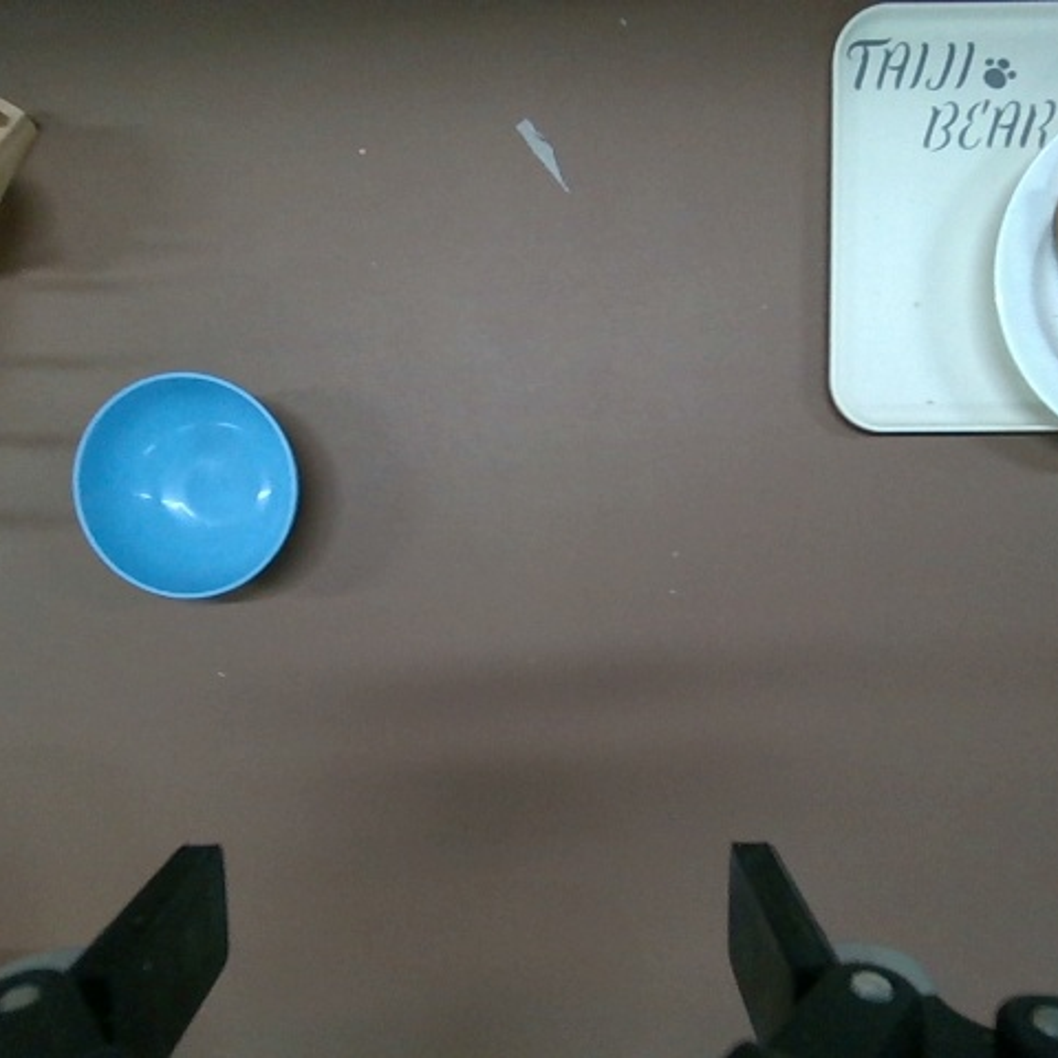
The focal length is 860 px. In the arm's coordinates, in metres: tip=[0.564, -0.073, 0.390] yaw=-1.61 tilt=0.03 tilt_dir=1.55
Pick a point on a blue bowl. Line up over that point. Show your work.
Blue bowl: pixel (186, 490)
Spot straight below the gripper: (538, 581)
Offset right in the picture ~ -0.225 m
Offset up in the picture ~ 0.063 m
Picture right, in the arm's axes = (cos(yaw), sin(yaw)) = (cos(-1.61), sin(-1.61)) = (-0.039, -0.999)
Picture up, in the arm's axes = (-sin(yaw), cos(yaw)) = (0.999, -0.039)
Move = offset right * picture right + offset up * picture up = -0.225 * (-0.039, -0.999) + 0.063 * (0.999, -0.039) = (0.072, 0.222) m
New position = tip + move = (0.564, -0.073) + (0.072, 0.222) = (0.636, 0.149) m
Length of the move = sqrt(0.072**2 + 0.222**2) = 0.233 m
Lined up before moving (within 0.02 m)? 0.233 >= 0.02, so no
